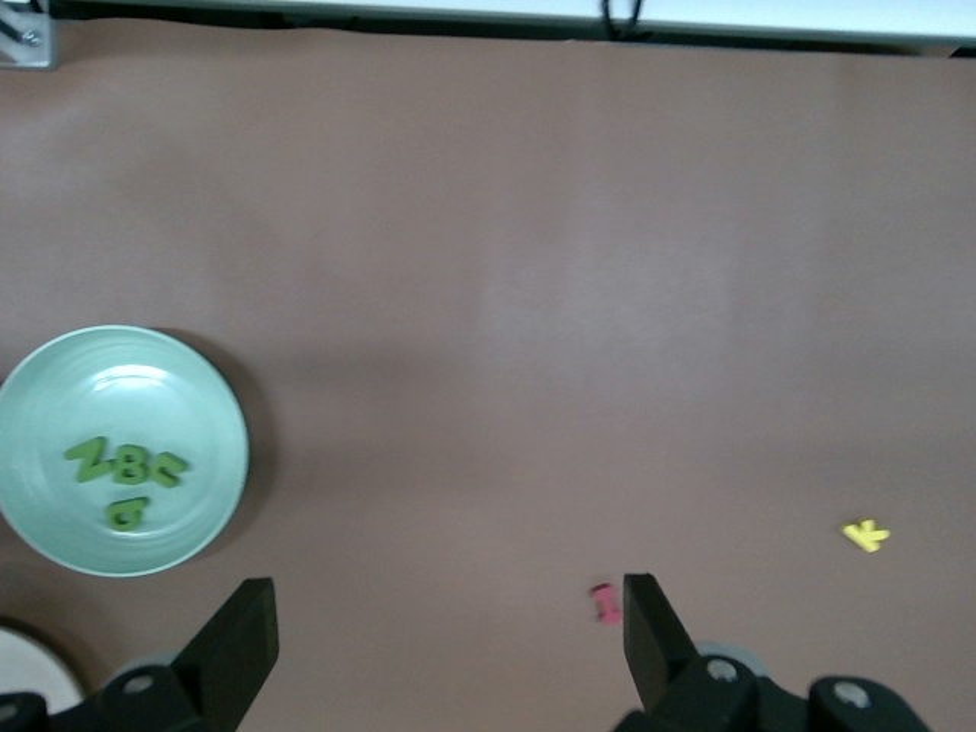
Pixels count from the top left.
Operator: What advance is still needed to bring the fingertips level with the green plate seen at <113, 511>?
Robot: Around 304 mm.
Operator: Could you tell me how far to the left or right the green plate seen at <113, 511> is from the fingers?
Robot: Left 292 mm.
